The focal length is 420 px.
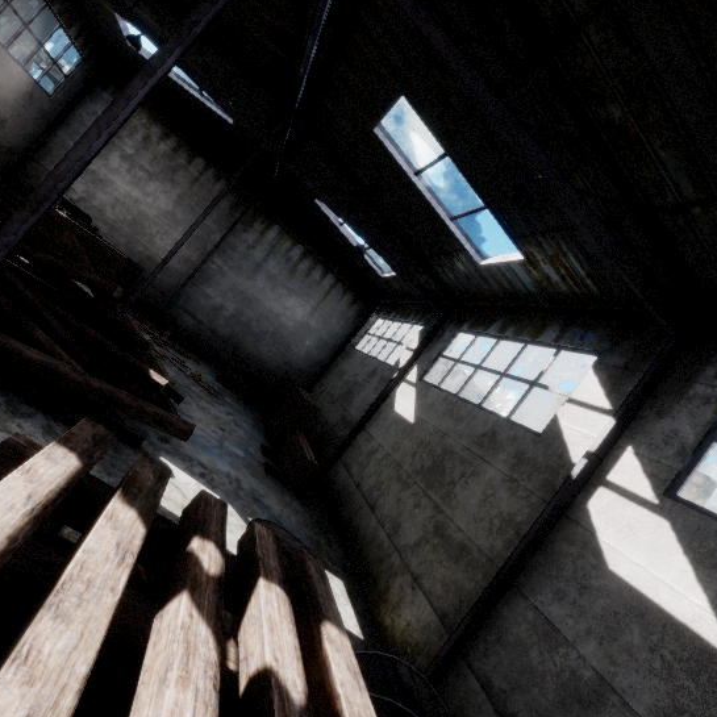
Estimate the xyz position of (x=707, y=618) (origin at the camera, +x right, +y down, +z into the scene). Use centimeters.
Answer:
(376, 281, 470)

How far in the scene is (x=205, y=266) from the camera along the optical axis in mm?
19667

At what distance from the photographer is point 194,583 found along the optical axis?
2210mm

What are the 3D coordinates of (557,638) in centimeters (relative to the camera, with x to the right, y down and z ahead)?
(261, 369, 570)

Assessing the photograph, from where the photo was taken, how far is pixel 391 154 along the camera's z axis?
10313 millimetres

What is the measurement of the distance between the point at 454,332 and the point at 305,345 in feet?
32.4

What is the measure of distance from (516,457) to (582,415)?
1427 mm

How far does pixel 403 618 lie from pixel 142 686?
722 cm

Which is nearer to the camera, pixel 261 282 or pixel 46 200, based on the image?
pixel 46 200

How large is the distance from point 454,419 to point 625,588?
17.7ft

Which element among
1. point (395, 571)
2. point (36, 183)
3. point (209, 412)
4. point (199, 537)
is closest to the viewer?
point (199, 537)

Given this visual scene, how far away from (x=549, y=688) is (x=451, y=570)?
243cm

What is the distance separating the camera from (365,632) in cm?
777

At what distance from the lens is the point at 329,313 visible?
21.7 metres

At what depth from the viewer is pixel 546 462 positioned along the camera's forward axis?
7.61m

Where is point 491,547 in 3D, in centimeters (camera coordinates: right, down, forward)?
(227, 325, 737)

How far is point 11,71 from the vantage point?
13.6 m

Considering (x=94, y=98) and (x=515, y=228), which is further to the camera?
(x=94, y=98)

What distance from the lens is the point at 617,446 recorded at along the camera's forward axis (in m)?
6.76

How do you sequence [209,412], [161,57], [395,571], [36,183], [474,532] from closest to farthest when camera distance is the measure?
[161,57], [474,532], [395,571], [209,412], [36,183]

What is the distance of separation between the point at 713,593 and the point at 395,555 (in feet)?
18.2

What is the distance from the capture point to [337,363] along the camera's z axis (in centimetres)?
2128

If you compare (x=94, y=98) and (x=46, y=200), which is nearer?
(x=46, y=200)
